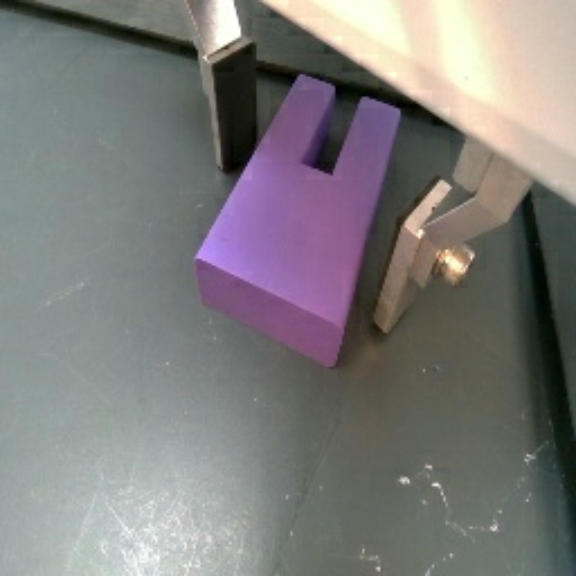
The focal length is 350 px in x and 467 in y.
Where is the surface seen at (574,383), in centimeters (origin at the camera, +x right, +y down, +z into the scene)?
(9.6, 2.3, 11.4)

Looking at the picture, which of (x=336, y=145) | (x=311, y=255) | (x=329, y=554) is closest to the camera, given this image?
(x=329, y=554)

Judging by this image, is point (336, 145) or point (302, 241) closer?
point (302, 241)

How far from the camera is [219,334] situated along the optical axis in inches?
4.97

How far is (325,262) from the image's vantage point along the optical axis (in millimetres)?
119

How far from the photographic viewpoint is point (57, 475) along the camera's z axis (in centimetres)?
10.1

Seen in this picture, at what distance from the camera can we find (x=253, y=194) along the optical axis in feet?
0.433

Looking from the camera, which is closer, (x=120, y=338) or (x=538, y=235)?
(x=120, y=338)

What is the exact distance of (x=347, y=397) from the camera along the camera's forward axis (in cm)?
11.8

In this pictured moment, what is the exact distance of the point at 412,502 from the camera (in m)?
0.104

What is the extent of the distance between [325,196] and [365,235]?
19mm

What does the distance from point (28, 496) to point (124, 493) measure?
0.087 ft

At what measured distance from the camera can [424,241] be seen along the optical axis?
0.333 feet

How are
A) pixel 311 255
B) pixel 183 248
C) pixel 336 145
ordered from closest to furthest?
pixel 311 255 < pixel 183 248 < pixel 336 145

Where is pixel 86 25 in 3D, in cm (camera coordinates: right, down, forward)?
(-12.5, -12.8, 22.4)

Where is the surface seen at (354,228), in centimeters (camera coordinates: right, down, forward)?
(2.6, -1.7, 12.7)

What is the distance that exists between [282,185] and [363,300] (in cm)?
4.6

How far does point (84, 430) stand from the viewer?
0.353 ft

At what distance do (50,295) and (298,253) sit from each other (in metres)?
0.092

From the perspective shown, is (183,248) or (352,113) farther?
(352,113)

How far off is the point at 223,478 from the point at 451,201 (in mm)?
88

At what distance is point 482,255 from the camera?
5.96 inches

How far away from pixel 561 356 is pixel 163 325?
13.9 cm
